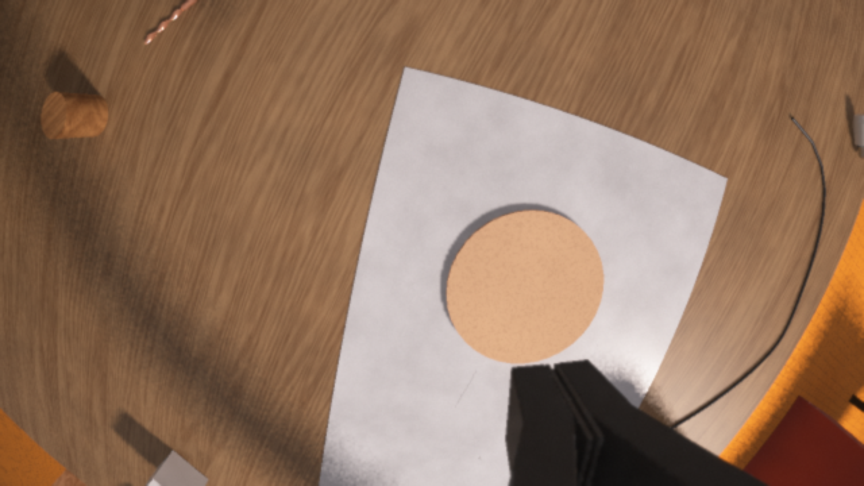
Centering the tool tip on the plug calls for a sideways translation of 368 mm right.
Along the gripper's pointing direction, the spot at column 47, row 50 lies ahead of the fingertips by 166 mm.
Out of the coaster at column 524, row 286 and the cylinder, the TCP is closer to the coaster.
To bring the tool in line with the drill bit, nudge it left.
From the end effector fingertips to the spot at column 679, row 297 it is 221 mm.
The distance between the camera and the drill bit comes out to 201 mm.
